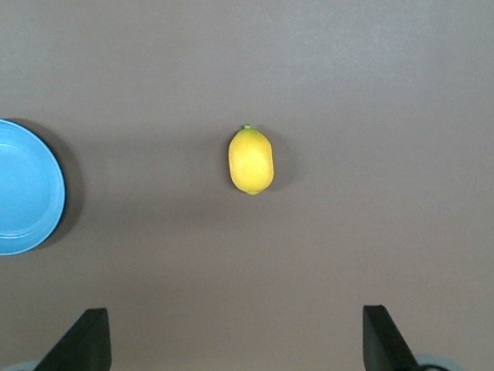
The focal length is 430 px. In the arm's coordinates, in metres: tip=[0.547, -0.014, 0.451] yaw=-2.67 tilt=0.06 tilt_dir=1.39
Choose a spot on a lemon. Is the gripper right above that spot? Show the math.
Lemon: at (249, 148)
Spot straight below the gripper: (265, 151)
Gap right in the picture ≈ -0.020 m
Gap up in the picture ≈ 0.005 m
Picture right, in the arm's axes = (cos(yaw), sin(yaw)) = (cos(-2.67), sin(-2.67)) = (-0.891, -0.454)
Picture up, in the arm's axes = (-sin(yaw), cos(yaw)) = (0.454, -0.891)
Move = gap right × picture right + gap up × picture up = -0.020 × (-0.891, -0.454) + 0.005 × (0.454, -0.891) = (0.020, 0.005) m
New position = tip + move = (0.547, -0.014) + (0.020, 0.005) = (0.567, -0.009) m
Distance to move = √(0.020² + 0.005²) = 0.021 m
Lined up (within 0.02 m)? 0.021 ≥ 0.02, so no
